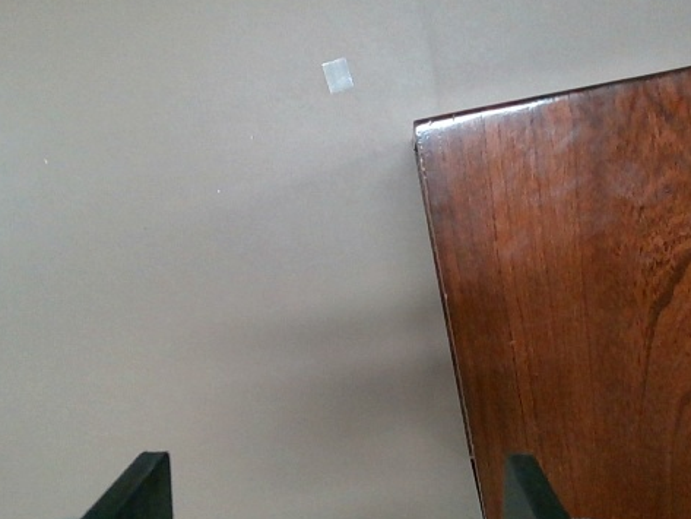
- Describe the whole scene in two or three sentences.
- A glossy reddish-brown wooden surface with a visible corner fills the right side of the view, against a plain grey background. A small pale square patch sits on the grey near the top. Two dark gripper fingers poke in from the bottom edge.
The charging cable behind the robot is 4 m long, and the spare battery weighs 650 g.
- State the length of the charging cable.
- 4 m
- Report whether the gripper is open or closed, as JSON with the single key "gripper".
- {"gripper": "open"}
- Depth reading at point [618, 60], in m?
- Approximately 0.52m.
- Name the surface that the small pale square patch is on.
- The plain grey surface
